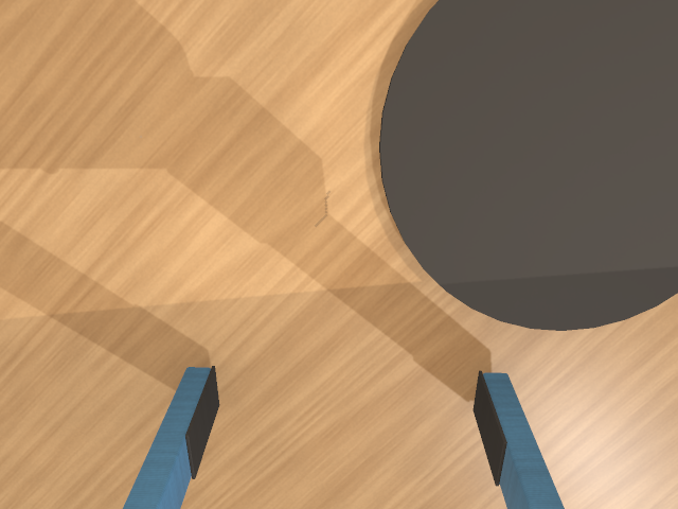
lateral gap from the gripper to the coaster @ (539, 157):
right 2.0 in
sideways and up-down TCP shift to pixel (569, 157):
right 2.3 in; up 2.5 in
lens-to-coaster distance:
5.4 in
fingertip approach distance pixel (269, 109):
0.8 in
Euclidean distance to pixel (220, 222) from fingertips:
2.3 in
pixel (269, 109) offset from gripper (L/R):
left 0.8 in
